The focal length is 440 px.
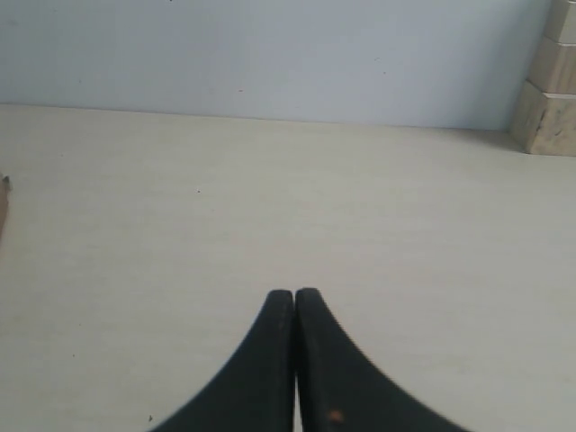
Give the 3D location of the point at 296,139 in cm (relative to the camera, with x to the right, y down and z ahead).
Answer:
(1.4, -8.0, 60.8)

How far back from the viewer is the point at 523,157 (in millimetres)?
589

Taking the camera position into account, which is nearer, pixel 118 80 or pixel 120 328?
pixel 120 328

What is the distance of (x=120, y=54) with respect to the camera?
0.617m

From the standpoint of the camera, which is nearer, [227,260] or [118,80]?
[227,260]

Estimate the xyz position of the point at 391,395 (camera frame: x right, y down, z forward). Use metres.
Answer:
(0.016, 0.031, 0.070)

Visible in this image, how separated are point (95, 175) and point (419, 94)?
43.8cm

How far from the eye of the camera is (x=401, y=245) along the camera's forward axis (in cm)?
42.5

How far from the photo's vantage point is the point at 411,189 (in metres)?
0.510

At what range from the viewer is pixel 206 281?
376 millimetres

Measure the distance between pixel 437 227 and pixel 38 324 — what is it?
36.4cm

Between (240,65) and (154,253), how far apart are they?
32.0 centimetres

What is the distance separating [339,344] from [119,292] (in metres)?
0.317

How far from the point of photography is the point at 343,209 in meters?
0.472

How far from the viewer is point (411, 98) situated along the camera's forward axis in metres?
0.629

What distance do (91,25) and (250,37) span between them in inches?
8.40

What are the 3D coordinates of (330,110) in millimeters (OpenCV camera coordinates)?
(64, -128, 644)

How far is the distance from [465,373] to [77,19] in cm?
60.8

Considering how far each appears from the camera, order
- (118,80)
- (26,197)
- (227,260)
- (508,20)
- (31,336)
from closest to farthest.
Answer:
(31,336) → (227,260) → (26,197) → (508,20) → (118,80)

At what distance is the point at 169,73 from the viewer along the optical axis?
24.73 inches

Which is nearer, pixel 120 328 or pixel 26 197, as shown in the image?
pixel 120 328

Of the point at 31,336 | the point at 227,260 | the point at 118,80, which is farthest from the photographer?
the point at 118,80

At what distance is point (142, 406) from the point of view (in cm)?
28.2
